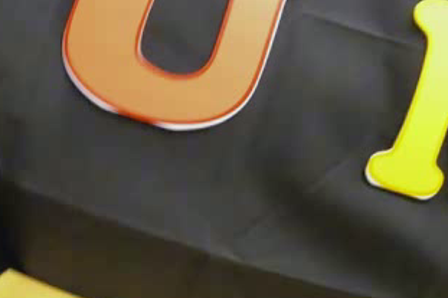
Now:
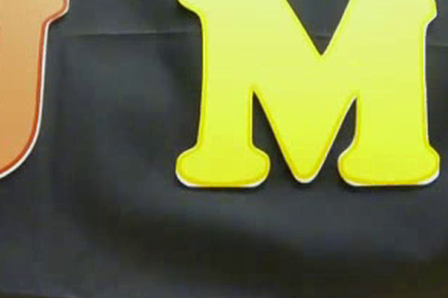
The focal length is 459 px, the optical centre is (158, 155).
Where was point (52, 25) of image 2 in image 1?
out of view
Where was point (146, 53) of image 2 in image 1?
[370, 53]
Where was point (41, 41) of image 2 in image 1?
[277, 9]
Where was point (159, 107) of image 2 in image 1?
[368, 105]
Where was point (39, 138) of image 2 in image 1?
[251, 100]
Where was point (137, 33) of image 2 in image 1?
[367, 32]
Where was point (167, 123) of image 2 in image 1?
[372, 121]
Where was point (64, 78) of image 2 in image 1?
[288, 51]
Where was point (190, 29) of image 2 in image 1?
[416, 45]
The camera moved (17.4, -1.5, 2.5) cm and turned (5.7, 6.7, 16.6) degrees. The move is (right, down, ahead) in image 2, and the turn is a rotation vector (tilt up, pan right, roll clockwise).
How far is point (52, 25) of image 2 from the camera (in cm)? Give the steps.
Same point in image 1: out of view, so can't triangulate
Depth ~ 53.0 cm
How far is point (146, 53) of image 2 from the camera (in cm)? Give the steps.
Same point in image 1: (370, 53)
Lens distortion: too large to triangulate
Depth ~ 52.6 cm
